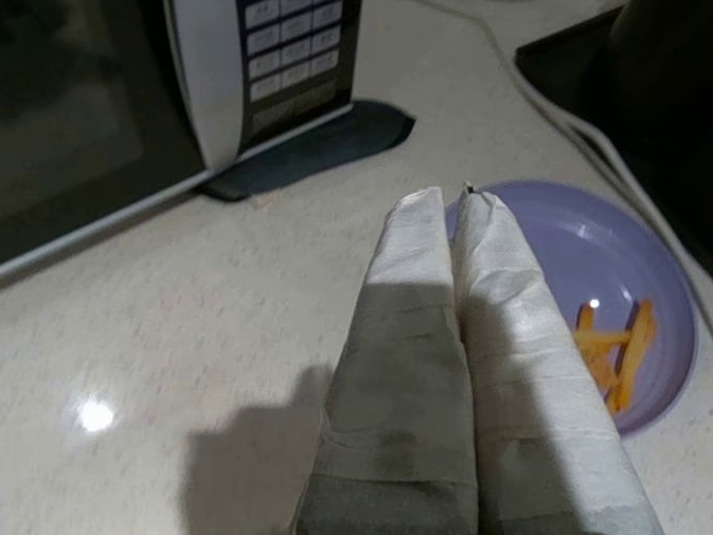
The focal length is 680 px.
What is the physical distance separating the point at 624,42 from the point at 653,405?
0.872 feet

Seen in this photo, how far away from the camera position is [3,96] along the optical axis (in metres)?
0.317

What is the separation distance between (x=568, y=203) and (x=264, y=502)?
28.5 centimetres

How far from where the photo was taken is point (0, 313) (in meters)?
0.447

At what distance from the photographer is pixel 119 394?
1.381 feet

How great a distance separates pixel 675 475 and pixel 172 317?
0.337 m

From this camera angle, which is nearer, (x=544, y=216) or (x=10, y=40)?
(x=10, y=40)

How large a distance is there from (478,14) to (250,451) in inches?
16.42

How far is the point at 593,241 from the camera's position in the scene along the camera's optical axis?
19.01 inches

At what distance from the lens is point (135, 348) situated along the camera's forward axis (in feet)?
1.429

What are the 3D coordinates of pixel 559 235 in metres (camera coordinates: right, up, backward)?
(0.146, 0.023, -0.483)

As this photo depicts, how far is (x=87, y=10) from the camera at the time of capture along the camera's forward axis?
307 mm

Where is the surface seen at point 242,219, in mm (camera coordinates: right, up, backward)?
(-80, 34, -483)

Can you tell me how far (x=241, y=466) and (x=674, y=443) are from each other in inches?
10.89

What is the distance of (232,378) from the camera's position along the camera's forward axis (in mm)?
427

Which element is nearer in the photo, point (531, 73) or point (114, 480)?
point (114, 480)

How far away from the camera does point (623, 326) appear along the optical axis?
18.18 inches

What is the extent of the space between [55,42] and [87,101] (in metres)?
0.039

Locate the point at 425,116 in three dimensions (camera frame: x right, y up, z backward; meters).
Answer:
(0.055, 0.120, -0.535)

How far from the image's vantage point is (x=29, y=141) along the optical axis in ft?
1.128
